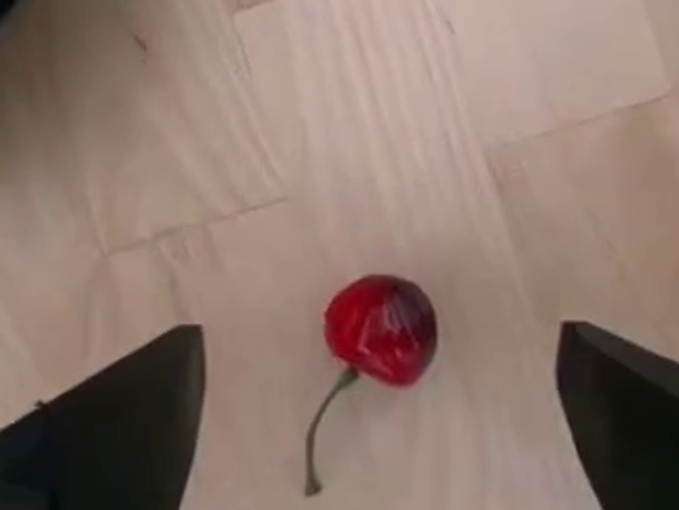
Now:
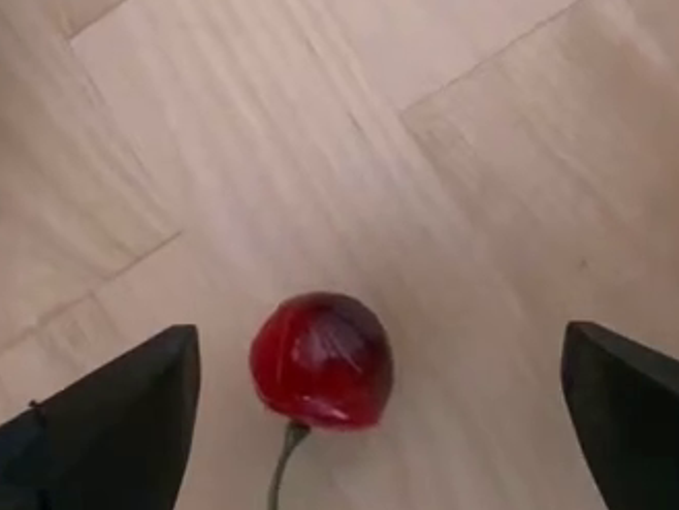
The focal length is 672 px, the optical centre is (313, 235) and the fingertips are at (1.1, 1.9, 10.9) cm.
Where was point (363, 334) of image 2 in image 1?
[422, 316]
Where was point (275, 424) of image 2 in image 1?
[334, 367]
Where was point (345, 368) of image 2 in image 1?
[402, 339]
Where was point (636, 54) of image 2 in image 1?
[675, 156]
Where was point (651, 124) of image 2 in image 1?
[670, 212]
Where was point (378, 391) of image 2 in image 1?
[420, 361]
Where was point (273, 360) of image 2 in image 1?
[345, 319]
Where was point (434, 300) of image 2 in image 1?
[474, 302]
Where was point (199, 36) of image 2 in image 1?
[343, 41]
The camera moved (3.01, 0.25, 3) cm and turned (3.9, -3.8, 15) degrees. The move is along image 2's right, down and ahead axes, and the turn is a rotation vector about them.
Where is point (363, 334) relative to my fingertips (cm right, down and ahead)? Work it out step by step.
Same point in image 1: (422, 316)
Lens distortion: small
Without the rotation = (422, 316) rotated by (-3.9, 3.8, -15) degrees = (493, 326)
Parallax in x = 493 - 363 = 130 px
Pixels from centre = 493 - 313 = 180 px
Depth = (focal length * move right - pixels from centre * move ahead) / parallax = (672 * 3.01 - 180 * 3) / 130 = (2022.72 - 540) / 130 = 1482.72 / 130 = 11.4 cm
Right of the camera = (x - centre x) * depth / focal length = (363 - 313) * 11.4 / 672 = 0.8 cm
Down from the camera = (y - centre y) * depth / focal length = (334 - 235) * 11.4 / 672 = 1.7 cm
Offset = (right, down, depth) - fingertips = (0.8, 1.7, 11.4) - (1.1, 1.9, 10.9) = (-0.3, -0.2, 0.5) cm
Between the fingers? maybe
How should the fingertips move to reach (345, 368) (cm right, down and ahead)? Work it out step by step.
Same point in image 1: (402, 339)
Lens distortion: small
Without the rotation = (402, 339) rotated by (-3.9, 3.8, -15) degrees = (479, 354)
Parallax in x = 479 - 345 = 134 px
Pixels from centre = 479 - 313 = 166 px
Depth = (focal length * move right - pixels from centre * move ahead) / parallax = (672 * 3.01 - 166 * 3) / 134 = (2022.72 - 498) / 134 = 1524.72 / 134 = 11.4 cm
Right of the camera = (x - centre x) * depth / focal length = (345 - 313) * 11.4 / 672 = 0.5 cm
Down from the camera = (y - centre y) * depth / focal length = (368 - 235) * 11.4 / 672 = 2.3 cm
Offset = (right, down, depth) - fingertips = (0.5, 2.3, 11.4) - (1.1, 1.9, 10.9) = (-0.6, 0.4, 0.5) cm
Between the fingers? yes
